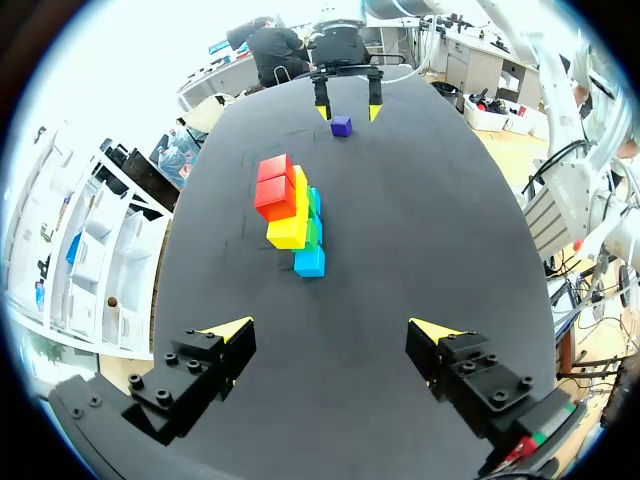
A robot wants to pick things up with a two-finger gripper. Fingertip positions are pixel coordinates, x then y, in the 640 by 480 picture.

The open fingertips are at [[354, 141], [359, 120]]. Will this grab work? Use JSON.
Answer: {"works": false, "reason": "slips"}

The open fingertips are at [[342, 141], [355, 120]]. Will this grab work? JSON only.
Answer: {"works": true}

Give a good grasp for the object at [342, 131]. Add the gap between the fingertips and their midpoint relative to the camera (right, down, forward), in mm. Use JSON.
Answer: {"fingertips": [[329, 129], [355, 130]], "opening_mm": 52, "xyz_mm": [25, -224, 368]}

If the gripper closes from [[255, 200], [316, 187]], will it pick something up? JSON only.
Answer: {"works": true}

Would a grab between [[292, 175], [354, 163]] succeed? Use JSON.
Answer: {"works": false, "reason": "finger_hits_object"}

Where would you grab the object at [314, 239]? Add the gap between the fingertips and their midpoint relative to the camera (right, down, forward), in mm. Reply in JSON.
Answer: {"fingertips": [[254, 212], [317, 195]], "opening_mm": 71, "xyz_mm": [-47, -42, 211]}

